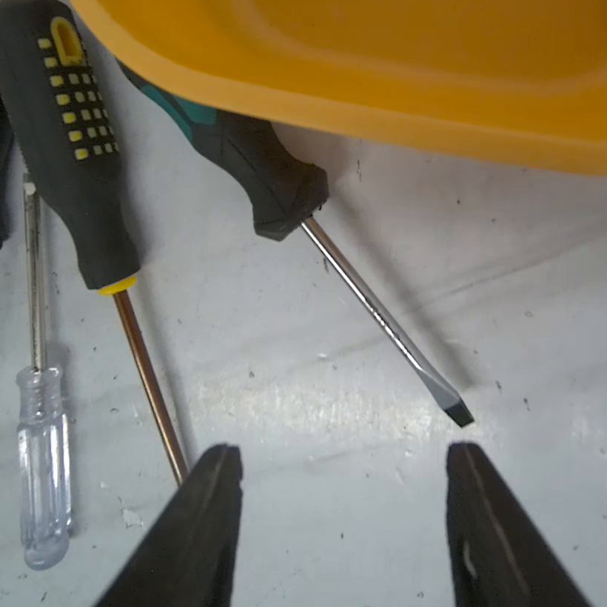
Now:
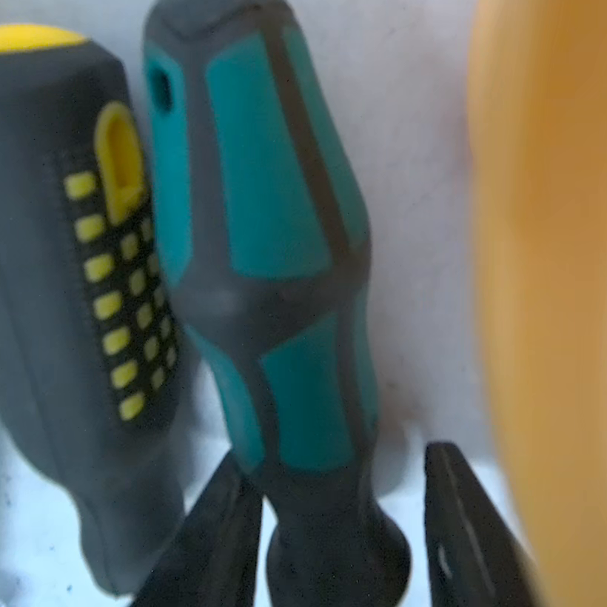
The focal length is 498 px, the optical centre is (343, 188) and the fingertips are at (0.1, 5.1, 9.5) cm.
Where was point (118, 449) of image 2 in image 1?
[77, 176]
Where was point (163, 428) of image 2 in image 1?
[109, 179]
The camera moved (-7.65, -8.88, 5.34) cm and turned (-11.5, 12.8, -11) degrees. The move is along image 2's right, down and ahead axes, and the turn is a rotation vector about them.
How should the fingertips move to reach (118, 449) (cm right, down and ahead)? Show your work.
In image 1: (77, 176)
Lens distortion: small
Corrected for the turn = (77, 176) rotated by (11.5, -12.8, 11) degrees = (-83, -11)
Shift in y = -11 - 449 = -460 px
Pixels from centre = -11 - 188 = -199 px
Depth = (focal length * move down - pixels from centre * move ahead) / shift = (498 * (-8.88) - (-199) * 5.34) / (-460) = (-4422.24 - (-1062.66)) / (-460) = -3359.58 / (-460) = 7.3 cm
Right of the camera ≈ -3.3 cm
Down from the camera ≈ 3.6 cm
From the fingertips = (right, down, depth) - fingertips = (-3.3, 3.6, 7.3) - (0.1, 5.1, 9.5) = (-3.4, -1.5, -2.2) cm
Is that point where the fingertips would close? no
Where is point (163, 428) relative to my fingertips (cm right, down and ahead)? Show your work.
In image 1: (109, 179)
Lens distortion: small
Corrected for the turn = (109, 179) rotated by (11.5, -12.8, 11) degrees = (-39, 3)
Shift in y = 3 - 428 = -425 px
Pixels from centre = 3 - 188 = -185 px
Depth = (focal length * move down - pixels from centre * move ahead) / shift = (498 * (-8.88) - (-185) * 5.34) / (-425) = (-4422.24 - (-987.9)) / (-425) = -3434.34 / (-425) = 8.1 cm
Right of the camera ≈ -2.9 cm
Down from the camera ≈ 3.6 cm
From the fingertips = (right, down, depth) - fingertips = (-2.9, 3.6, 8.1) - (0.1, 5.1, 9.5) = (-3.0, -1.5, -1.4) cm
Is that point where the fingertips would close? no
